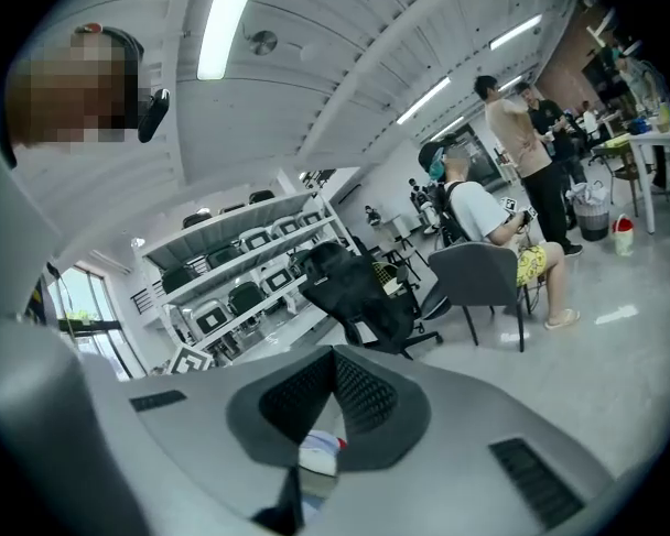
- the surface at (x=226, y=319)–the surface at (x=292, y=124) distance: 2.6m
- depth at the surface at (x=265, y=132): 1.8m
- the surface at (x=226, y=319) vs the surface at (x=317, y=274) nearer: the surface at (x=317, y=274)
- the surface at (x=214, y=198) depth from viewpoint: 5.0m
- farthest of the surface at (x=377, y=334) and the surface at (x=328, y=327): the surface at (x=328, y=327)
